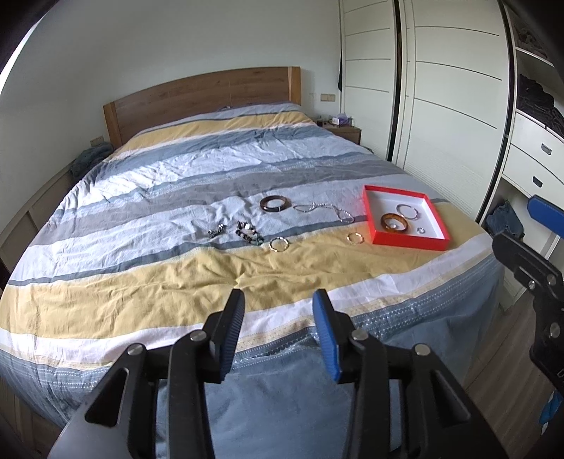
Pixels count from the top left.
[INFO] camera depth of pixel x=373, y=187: 0.56 m
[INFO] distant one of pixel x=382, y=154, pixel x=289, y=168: Pixel x=382, y=154
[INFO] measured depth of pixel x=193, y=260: 0.41 m
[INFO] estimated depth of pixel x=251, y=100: 1.65 m
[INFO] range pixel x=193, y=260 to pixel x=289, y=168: 0.49 m
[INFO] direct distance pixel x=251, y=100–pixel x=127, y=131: 1.18 m
